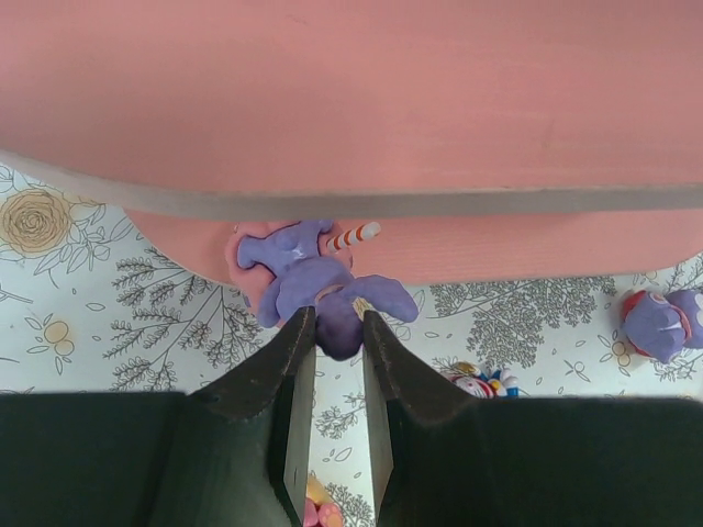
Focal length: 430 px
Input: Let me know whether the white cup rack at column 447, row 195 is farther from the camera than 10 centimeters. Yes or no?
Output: I don't see a white cup rack.
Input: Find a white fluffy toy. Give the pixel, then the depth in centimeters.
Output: This photo doesn't show any white fluffy toy.
Input: Locate a pink shelf and estimate the distance from the camera (centimeters).
Output: column 352, row 99, 7.0 centimeters
